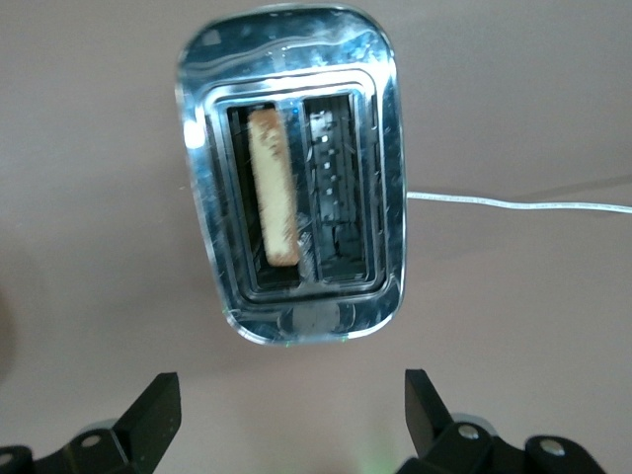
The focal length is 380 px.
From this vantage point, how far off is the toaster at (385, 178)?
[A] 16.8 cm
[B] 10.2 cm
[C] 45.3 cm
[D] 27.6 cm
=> D
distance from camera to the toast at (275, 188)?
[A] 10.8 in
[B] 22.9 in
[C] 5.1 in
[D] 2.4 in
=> A
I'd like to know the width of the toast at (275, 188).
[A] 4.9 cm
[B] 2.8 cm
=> B
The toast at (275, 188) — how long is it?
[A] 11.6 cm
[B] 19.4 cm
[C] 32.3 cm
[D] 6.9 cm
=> A
